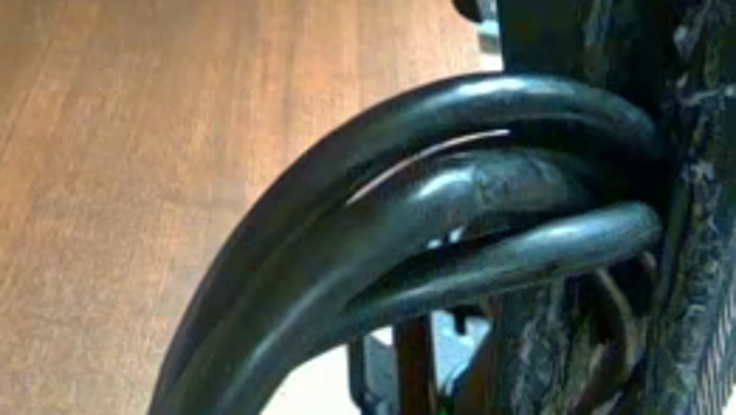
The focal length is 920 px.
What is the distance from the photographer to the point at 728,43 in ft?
0.357

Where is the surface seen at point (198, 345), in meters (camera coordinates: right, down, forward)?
(-0.015, 0.012, 0.082)

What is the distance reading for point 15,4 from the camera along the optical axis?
0.612 meters

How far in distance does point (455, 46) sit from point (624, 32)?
1.969 ft

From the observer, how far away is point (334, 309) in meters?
0.085

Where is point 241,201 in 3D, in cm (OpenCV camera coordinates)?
(-7.5, -0.3, 53.6)

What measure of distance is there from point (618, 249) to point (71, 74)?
52.4 cm

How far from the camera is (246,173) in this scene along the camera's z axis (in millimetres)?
554

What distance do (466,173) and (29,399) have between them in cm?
37.2

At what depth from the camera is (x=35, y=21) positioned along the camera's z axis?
23.80 inches

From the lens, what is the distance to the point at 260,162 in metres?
0.563

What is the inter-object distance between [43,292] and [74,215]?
5.6 cm

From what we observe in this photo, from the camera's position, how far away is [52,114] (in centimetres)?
54.4

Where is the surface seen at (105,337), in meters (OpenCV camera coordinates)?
(-0.131, 0.065, 0.447)

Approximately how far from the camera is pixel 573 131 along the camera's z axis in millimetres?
103

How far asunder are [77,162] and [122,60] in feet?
0.342

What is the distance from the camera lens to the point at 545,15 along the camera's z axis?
0.118m

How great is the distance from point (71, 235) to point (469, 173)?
427 mm
